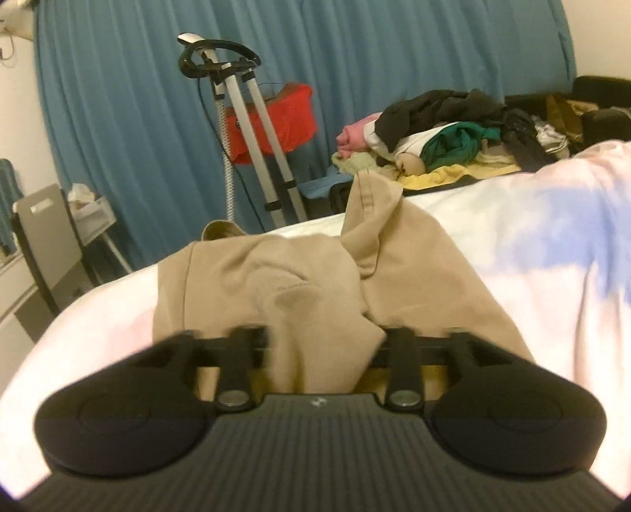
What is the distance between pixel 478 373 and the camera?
0.060 m

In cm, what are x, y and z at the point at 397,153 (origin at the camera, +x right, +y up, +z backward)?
(24.7, 29.0, -88.0)

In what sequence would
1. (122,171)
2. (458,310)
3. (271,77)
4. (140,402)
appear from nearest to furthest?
(140,402) < (458,310) < (271,77) < (122,171)

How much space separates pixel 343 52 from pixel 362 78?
0.147 metres

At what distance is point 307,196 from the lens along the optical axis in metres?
1.078

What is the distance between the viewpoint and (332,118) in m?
1.203

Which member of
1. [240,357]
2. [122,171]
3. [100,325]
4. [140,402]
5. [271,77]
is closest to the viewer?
[140,402]

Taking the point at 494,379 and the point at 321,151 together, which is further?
the point at 321,151

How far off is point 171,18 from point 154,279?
4.486ft

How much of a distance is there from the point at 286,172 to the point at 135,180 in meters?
0.883

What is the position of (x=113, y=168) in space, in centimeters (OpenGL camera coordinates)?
(-109.1, 40.0, -122.8)

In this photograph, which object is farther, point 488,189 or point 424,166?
point 424,166

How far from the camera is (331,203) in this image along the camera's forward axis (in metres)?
1.026

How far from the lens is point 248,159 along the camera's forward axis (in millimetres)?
884

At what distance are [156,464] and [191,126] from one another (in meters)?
1.408

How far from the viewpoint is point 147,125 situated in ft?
3.802

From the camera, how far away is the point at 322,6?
96.4cm

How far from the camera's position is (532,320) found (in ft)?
0.477

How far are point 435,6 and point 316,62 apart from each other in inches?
25.23

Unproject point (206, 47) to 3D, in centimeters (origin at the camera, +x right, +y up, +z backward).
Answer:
(-32.8, 56.5, -65.4)

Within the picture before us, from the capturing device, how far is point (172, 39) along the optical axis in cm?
98.9

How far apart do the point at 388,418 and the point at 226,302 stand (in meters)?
0.132

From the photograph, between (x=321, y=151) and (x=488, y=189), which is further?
(x=321, y=151)
